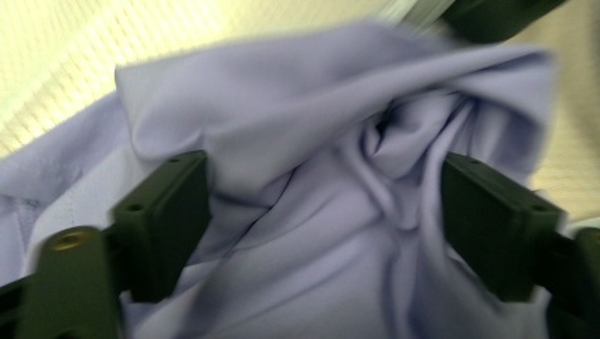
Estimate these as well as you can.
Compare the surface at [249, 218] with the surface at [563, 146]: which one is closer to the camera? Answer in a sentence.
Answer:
The surface at [249, 218] is the nearer one.
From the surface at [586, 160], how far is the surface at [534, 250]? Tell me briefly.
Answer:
15.5 centimetres
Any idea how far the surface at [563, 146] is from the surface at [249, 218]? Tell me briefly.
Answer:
Close to 18.0 centimetres.
